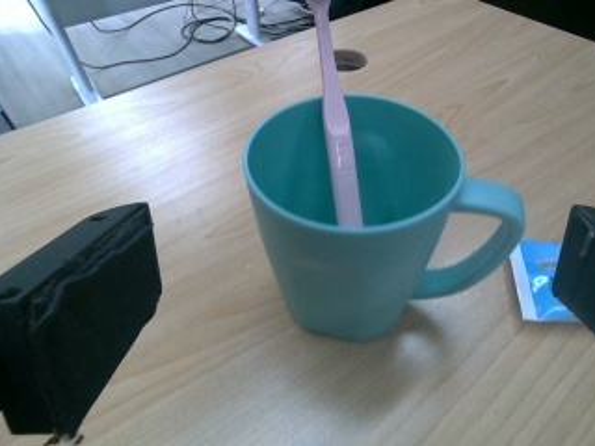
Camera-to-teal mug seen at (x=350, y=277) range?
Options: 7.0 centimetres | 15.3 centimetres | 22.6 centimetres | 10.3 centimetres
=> 15.3 centimetres
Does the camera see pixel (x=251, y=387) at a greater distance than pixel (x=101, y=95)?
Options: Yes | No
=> No
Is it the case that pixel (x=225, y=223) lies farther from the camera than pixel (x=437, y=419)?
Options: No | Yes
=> Yes
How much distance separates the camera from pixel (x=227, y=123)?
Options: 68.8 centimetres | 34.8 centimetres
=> 34.8 centimetres
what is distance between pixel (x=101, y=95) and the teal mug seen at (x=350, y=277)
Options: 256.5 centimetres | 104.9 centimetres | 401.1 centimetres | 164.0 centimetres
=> 164.0 centimetres
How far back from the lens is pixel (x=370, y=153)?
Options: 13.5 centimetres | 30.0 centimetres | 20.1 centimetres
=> 20.1 centimetres
